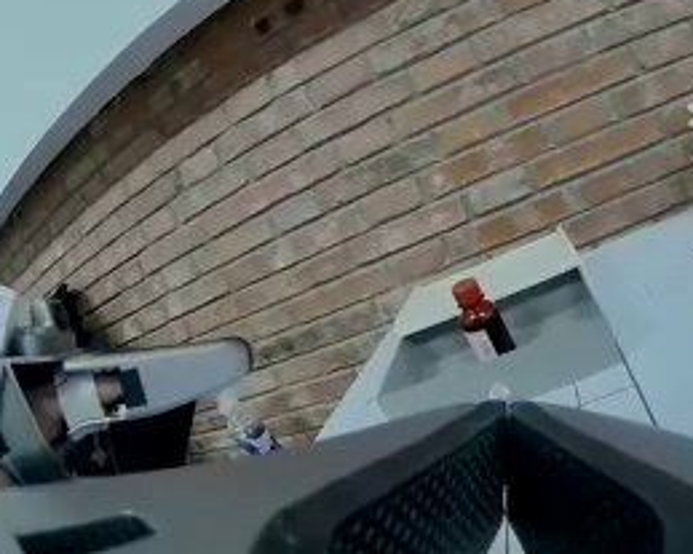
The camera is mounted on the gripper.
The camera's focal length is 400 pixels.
Input: Is the bottle at (474, 314) located more distant from the camera compared to the surface at (196, 41)? True or false?
Output: false
Input: Looking at this photo, is the surface at (643, 89) or the surface at (349, 231) farther from where the picture was taken?
Output: the surface at (349, 231)
Input: Tell me the distance from the viewpoint to the surface at (598, 405).
Output: about 28.8 centimeters
